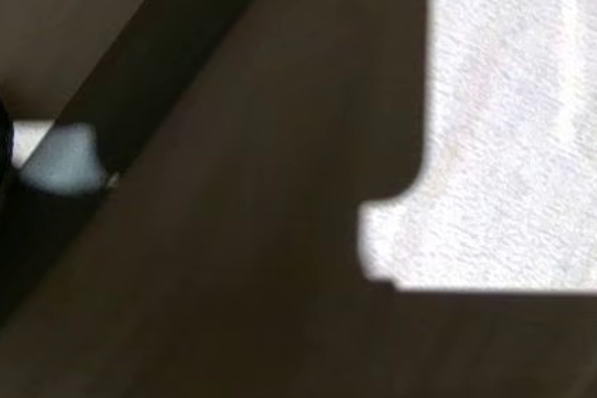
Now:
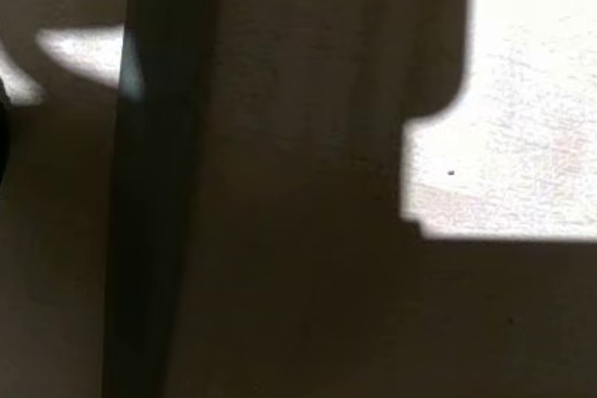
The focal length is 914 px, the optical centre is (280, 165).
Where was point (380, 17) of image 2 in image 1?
out of view
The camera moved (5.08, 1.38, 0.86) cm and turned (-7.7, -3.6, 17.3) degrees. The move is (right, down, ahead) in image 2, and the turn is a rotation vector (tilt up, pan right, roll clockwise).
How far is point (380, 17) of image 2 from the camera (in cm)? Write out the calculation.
In image 1: out of view, so can't triangulate
Depth ≈ 11.6 cm
